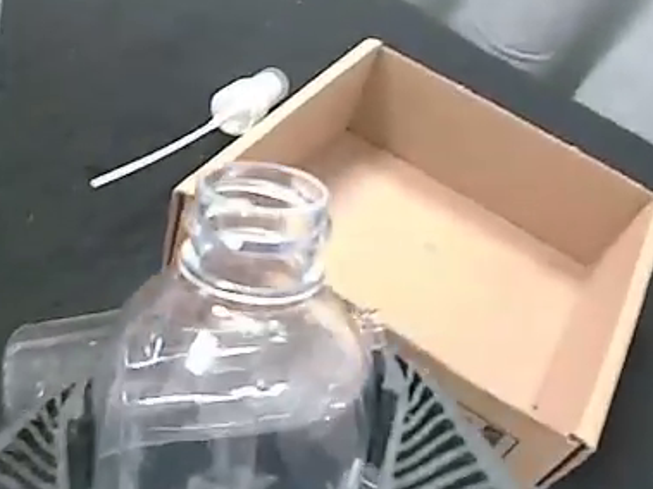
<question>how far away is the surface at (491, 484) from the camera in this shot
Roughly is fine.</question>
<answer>10 centimeters or so.</answer>
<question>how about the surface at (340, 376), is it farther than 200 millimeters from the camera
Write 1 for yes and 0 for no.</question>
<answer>0</answer>
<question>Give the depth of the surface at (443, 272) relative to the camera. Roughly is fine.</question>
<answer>Close to 34 centimeters.</answer>
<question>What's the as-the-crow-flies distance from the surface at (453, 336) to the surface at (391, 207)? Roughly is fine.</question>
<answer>About 7 centimeters.</answer>
